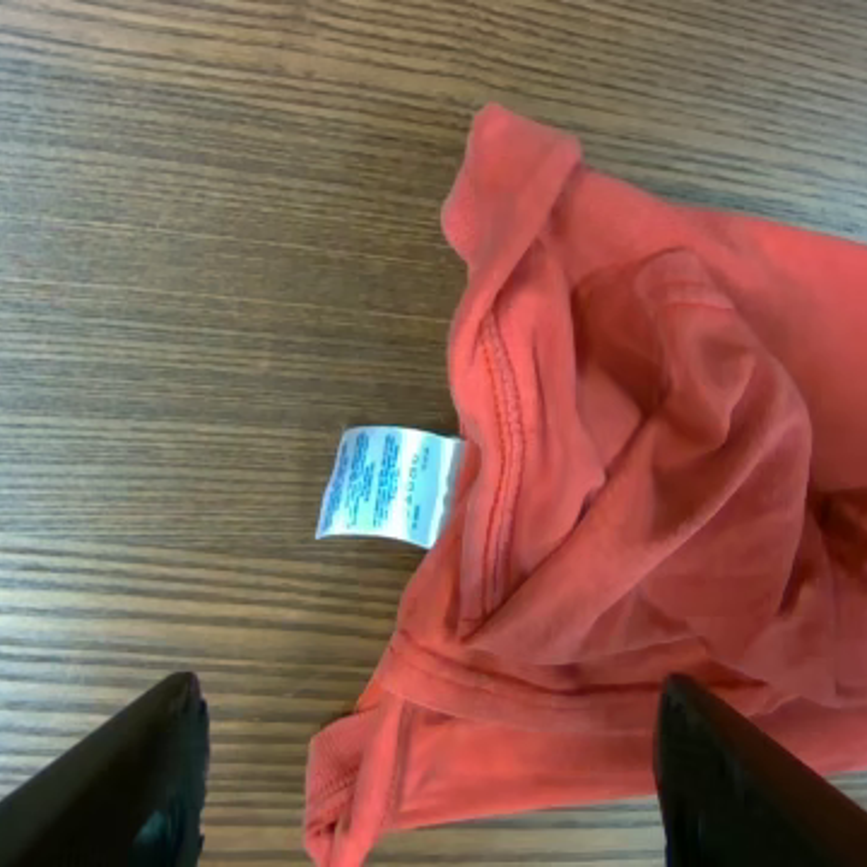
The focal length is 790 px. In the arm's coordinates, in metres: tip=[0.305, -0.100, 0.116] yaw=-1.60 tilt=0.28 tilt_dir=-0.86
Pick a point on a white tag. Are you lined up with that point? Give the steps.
White tag: at (396, 466)
Spot straight below the gripper: (335, 436)
Error right in the image ≈ 0.016 m
Error up in the image ≈ -0.009 m
Image right, in the arm's axes = (cos(yaw), sin(yaw)) = (cos(-1.60), sin(-1.60)) = (-0.029, -1.000)
Image up, in the arm's axes = (-sin(yaw), cos(yaw)) = (1.000, -0.029)
Move = error right × image right + error up × image up = 0.016 × (-0.029, -1.000) + (-0.009) × (1.000, -0.029) = (-0.009, -0.016) m
New position = tip + move = (0.305, -0.100) + (-0.009, -0.016) = (0.296, -0.116) m
Distance to move = √((-0.009)² + (-0.016)²) = 0.018 m
Lined up (within 0.02 m)? 0.018 < 0.02, so yes
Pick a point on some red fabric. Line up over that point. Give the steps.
Red fabric: at (803, 502)
Spot straight below the gripper: (335, 436)
Error right in the image ≈ 0.133 m
Error up in the image ≈ -0.019 m
Image right, in the arm's axes = (cos(yaw), sin(yaw)) = (cos(-1.60), sin(-1.60)) = (-0.029, -1.000)
Image up, in the arm's axes = (-sin(yaw), cos(yaw)) = (1.000, -0.029)
Move = error right × image right + error up × image up = 0.133 × (-0.029, -1.000) + (-0.019) × (1.000, -0.029) = (-0.023, -0.132) m
New position = tip + move = (0.305, -0.100) + (-0.023, -0.132) = (0.282, -0.232) m
Distance to move = √((-0.023)² + (-0.132)²) = 0.134 m
Lined up already (within 0.02 m)? 0.134 ≥ 0.02, so no
